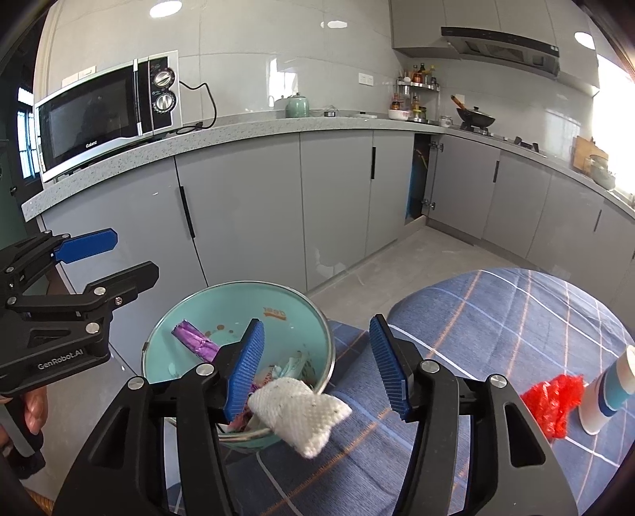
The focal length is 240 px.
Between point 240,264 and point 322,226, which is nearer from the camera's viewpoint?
point 240,264

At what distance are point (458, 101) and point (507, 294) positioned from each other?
1.584 m

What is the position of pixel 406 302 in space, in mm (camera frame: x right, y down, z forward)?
(116, 53, 288)

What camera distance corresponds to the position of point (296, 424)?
136mm

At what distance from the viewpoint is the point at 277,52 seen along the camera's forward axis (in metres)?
0.991

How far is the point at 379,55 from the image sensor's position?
4.638ft

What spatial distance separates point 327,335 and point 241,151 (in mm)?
571

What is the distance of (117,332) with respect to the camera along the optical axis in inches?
21.69

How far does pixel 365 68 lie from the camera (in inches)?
55.32

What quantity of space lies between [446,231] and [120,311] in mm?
1982

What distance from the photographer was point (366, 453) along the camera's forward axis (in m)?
0.132

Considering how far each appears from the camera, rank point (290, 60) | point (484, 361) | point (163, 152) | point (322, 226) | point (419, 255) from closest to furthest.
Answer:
point (484, 361)
point (163, 152)
point (322, 226)
point (290, 60)
point (419, 255)

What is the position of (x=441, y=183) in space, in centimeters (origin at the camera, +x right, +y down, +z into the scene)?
(93.2, -56.0, 155.2)

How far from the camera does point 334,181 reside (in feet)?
2.995

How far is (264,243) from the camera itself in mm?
817

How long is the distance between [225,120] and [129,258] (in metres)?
0.875

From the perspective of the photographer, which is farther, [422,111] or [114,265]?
[422,111]

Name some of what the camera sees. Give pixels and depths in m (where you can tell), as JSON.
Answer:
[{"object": "purple wrapper", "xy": [195, 339], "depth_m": 0.275}, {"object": "checked tablecloth", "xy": [495, 317], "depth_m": 0.234}, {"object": "microwave", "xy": [102, 115]}, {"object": "blue-and-white paper cup", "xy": [610, 389]}, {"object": "white crumpled cloth", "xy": [301, 408], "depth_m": 0.148}, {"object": "red wrapper", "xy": [551, 401]}]
